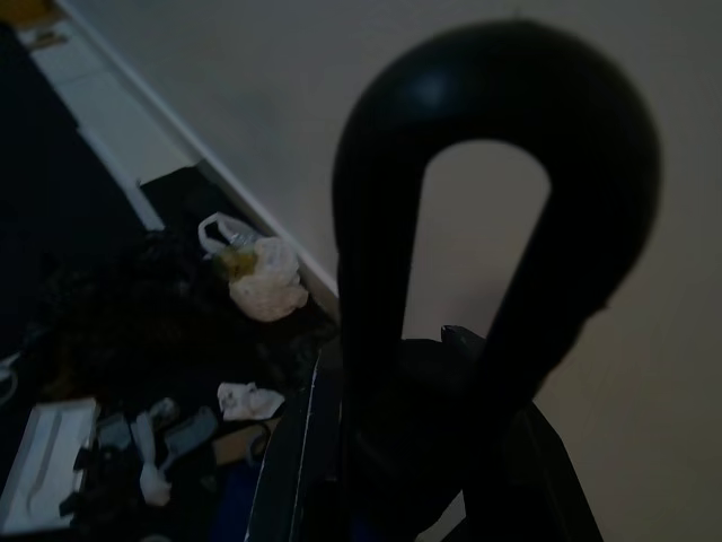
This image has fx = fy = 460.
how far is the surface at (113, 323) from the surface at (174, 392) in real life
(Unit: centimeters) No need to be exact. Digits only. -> 14
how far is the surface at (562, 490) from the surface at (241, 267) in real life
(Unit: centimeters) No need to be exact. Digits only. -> 70
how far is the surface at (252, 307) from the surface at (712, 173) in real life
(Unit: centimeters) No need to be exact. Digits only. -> 63
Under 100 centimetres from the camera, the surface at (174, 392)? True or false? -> True
